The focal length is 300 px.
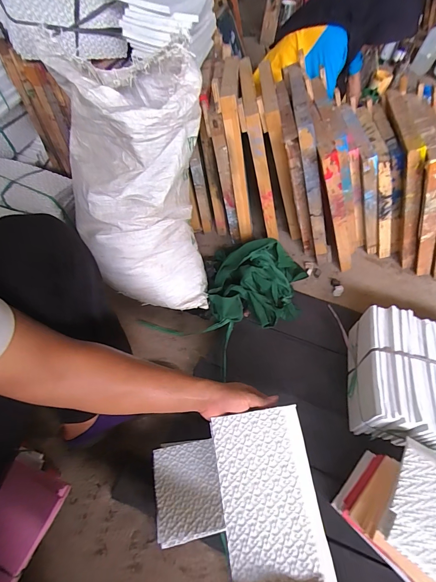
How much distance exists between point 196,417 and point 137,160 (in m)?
0.59

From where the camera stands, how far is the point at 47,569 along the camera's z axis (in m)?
0.57

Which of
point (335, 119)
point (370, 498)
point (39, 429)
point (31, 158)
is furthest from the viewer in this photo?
point (31, 158)

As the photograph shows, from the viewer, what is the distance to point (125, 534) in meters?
0.61

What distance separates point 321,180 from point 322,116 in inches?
8.22

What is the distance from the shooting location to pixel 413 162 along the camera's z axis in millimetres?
792

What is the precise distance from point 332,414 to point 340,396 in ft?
0.17

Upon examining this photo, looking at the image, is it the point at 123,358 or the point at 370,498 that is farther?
the point at 370,498

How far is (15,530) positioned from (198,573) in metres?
0.34

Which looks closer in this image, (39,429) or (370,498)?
(370,498)

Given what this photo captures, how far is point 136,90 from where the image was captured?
0.70 meters

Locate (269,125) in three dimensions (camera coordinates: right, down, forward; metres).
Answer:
(0.136, -0.435, 0.797)

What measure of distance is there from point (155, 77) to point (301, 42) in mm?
662

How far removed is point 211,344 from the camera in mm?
842

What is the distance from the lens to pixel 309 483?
18.81 inches

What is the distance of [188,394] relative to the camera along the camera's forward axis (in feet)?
1.69

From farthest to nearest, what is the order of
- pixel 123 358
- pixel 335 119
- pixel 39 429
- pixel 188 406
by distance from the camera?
pixel 335 119, pixel 39 429, pixel 188 406, pixel 123 358

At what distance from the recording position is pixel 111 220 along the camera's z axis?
67.6cm

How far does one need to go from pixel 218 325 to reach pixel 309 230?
1.445ft

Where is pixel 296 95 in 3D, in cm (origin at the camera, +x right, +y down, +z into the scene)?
(20.5, -51.5, 79.8)

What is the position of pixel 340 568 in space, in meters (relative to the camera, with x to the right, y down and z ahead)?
(0.244, 0.551, 0.602)

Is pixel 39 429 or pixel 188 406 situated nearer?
pixel 188 406

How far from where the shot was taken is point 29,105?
2.854ft
